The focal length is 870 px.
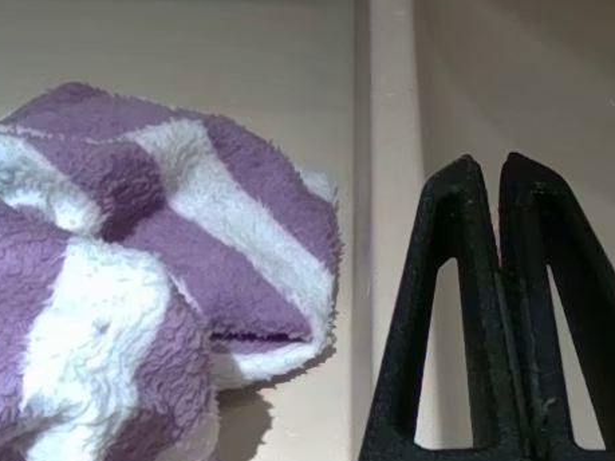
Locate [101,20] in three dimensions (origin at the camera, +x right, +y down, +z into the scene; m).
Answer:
(-0.090, -0.093, 0.400)

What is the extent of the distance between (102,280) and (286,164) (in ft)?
0.380

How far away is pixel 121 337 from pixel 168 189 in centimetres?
9.9

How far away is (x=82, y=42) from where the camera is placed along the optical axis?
389mm

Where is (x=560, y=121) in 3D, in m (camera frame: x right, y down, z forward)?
(0.118, -0.051, 0.396)

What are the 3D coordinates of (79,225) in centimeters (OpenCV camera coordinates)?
(-6.5, -0.1, 26.2)

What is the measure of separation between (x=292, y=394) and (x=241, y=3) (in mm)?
213

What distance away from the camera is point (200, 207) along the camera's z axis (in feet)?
0.938

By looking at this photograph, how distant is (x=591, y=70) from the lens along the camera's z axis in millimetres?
418

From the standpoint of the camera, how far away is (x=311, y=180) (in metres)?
0.308

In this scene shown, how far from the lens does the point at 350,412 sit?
25.6 centimetres

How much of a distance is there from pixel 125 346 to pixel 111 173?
91 millimetres

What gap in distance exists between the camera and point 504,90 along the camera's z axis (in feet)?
1.297

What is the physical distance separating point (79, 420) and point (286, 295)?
9.0cm

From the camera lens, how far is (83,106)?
317 millimetres

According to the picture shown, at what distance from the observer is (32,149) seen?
265mm

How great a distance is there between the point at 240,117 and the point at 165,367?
173mm

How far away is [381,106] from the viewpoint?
25.9cm
